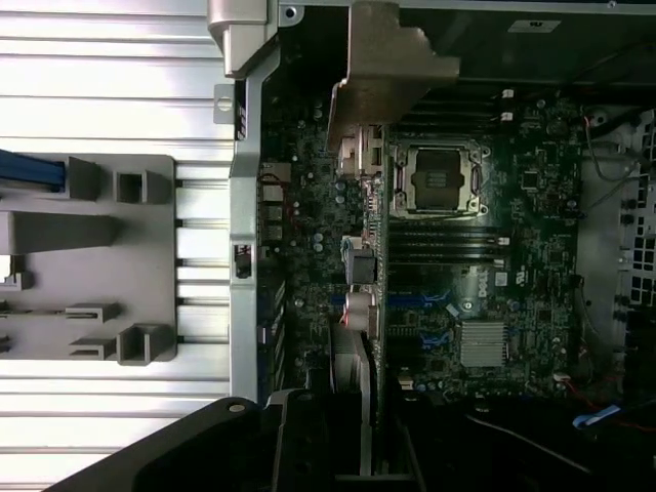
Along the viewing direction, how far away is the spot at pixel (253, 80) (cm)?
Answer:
Roughly 24.8 cm.
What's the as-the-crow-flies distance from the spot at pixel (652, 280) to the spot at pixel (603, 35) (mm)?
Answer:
About 237 mm, straight-line.
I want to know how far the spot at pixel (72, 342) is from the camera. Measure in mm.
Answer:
Estimated at 390 mm.
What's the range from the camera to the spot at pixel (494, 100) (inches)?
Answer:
It's about 14.9 in away.
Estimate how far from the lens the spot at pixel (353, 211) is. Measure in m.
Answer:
Estimated at 0.387 m.
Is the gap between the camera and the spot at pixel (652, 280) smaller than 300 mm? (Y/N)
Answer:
N.
